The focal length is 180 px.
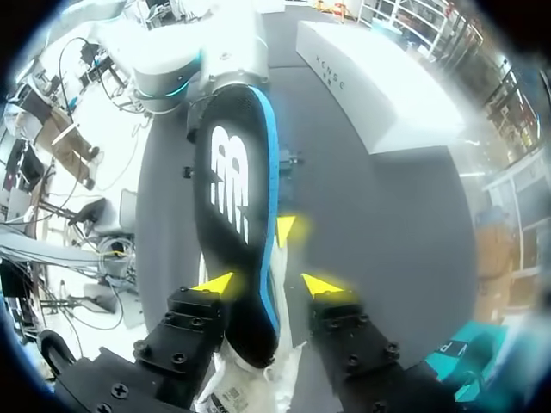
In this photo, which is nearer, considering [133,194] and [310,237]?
[310,237]

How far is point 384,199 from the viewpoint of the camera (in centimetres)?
24.4

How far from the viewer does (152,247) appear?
235 millimetres

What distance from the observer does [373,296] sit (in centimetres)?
20.8

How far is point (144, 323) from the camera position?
688 millimetres

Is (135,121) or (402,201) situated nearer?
(402,201)

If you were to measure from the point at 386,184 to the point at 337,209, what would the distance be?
10.4 cm

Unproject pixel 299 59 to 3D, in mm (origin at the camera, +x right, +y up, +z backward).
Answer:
(75, 374, -344)

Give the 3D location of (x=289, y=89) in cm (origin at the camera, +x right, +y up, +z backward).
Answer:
(4.0, 23.8, -30.8)

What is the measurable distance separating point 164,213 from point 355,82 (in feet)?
1.232

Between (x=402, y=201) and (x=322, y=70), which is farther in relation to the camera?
(x=322, y=70)

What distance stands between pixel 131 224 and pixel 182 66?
94.4 cm

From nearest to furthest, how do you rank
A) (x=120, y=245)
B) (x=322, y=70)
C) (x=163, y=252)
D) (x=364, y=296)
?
(x=364, y=296) → (x=163, y=252) → (x=322, y=70) → (x=120, y=245)

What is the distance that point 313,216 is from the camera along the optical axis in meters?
0.241

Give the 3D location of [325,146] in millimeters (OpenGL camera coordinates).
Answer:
(89, 97, -269)

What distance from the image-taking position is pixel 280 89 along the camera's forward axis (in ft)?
1.010

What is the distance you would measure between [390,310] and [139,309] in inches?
42.08

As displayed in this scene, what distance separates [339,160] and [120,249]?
1.121 m

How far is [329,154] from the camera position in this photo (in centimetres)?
26.5

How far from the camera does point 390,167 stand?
25.8cm

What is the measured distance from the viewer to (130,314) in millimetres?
597

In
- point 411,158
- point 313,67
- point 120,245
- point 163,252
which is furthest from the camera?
point 120,245

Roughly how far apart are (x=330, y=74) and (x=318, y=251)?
1.101 ft
